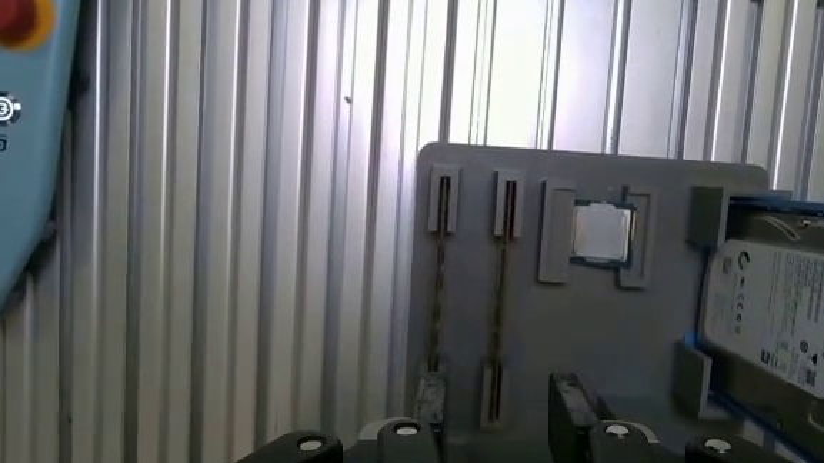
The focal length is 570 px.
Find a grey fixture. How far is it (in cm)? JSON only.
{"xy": [643, 342], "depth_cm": 33.6}
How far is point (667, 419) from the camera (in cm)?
34.2
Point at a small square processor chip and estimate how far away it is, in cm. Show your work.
Location: (600, 235)
Edges: (599, 265), (605, 204)
Size in pixels = sqrt((605 - 599)^2 + (265 - 204)^2) = 61 px
True size ≈ 3.5 cm
Distance from the camera = focal length * true size / size in pixels = 570 * 3.5 / 61 = 32.7 cm
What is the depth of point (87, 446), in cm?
34.4
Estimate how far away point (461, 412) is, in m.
0.337
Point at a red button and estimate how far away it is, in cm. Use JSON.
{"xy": [22, 16], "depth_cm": 27.5}
